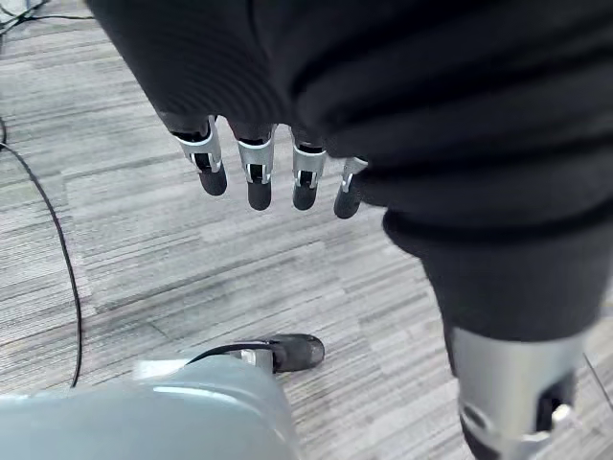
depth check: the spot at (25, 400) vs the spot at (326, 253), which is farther The spot at (326, 253)
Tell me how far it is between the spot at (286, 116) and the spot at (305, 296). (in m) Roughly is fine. Approx. 0.53 metres
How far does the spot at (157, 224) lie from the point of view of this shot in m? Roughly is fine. Approx. 0.58 metres
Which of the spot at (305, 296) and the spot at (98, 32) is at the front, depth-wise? The spot at (305, 296)
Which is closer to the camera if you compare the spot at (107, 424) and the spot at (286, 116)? The spot at (286, 116)
